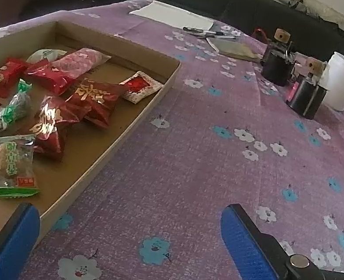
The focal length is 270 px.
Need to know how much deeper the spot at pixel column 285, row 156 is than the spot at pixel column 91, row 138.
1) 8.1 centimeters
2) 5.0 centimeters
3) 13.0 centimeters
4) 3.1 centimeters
1
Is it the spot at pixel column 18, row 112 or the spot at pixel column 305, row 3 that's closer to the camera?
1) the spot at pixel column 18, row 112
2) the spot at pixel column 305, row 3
1
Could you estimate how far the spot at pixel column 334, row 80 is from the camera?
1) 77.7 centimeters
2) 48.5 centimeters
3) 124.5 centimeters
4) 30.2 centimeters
2
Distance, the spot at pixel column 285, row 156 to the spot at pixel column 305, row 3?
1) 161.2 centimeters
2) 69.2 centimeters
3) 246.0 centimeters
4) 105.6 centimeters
1
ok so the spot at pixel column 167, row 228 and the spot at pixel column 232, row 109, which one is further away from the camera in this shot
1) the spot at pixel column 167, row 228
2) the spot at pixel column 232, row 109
2
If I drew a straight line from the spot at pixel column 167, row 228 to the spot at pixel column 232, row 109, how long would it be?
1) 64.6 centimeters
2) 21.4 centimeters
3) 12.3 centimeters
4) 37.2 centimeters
2
